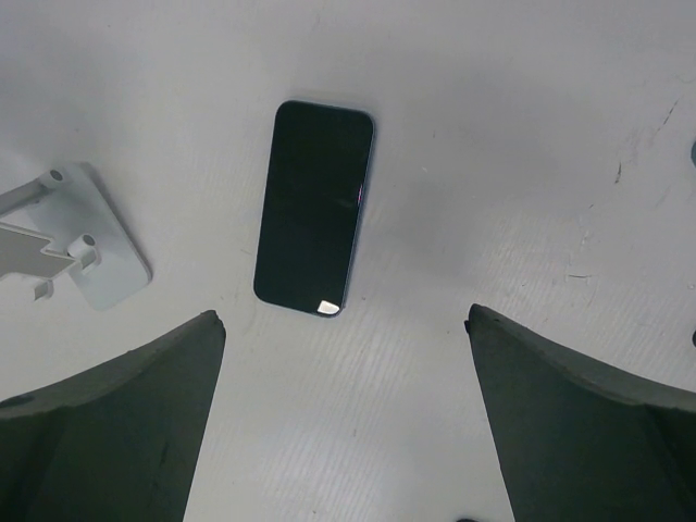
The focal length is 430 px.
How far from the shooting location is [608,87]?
254mm

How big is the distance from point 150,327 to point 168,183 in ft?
0.40

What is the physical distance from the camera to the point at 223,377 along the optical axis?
1.134 ft

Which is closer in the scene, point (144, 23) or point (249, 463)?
point (144, 23)

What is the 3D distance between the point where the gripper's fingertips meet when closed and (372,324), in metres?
0.17

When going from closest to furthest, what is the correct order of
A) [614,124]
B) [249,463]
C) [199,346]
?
1. [199,346]
2. [614,124]
3. [249,463]

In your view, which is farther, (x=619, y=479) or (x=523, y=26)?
(x=523, y=26)

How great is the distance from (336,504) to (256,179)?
266mm

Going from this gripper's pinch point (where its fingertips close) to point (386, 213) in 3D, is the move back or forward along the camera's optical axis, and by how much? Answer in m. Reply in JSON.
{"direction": "forward", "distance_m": 0.146}

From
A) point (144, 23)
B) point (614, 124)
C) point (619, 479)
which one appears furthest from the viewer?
point (144, 23)

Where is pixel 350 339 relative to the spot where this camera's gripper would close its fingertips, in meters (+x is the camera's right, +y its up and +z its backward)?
(0.002, -0.037, -0.167)

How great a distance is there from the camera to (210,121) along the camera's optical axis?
31.0 centimetres

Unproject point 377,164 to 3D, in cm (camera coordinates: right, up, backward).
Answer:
(2.0, 7.0, -29.1)

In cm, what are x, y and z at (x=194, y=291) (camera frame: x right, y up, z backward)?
(-12.4, -2.0, -33.7)

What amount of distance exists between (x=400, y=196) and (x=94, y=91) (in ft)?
0.82

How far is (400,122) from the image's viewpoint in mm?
283

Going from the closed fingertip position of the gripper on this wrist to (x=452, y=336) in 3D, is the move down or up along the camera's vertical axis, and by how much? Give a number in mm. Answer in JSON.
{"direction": "down", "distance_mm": 32}

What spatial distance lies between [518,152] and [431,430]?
206 millimetres

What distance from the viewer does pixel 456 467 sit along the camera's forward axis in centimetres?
31.7

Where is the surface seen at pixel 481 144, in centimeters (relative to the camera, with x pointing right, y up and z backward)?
(8.6, 8.0, -27.5)

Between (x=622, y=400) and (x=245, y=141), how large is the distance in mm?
290

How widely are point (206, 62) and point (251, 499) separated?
1.155ft

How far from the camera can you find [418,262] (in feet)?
0.97

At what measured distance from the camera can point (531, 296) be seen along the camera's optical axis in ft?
0.93

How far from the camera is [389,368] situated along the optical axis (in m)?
0.31

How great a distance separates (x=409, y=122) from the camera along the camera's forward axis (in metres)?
0.28

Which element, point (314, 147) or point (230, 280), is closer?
point (314, 147)
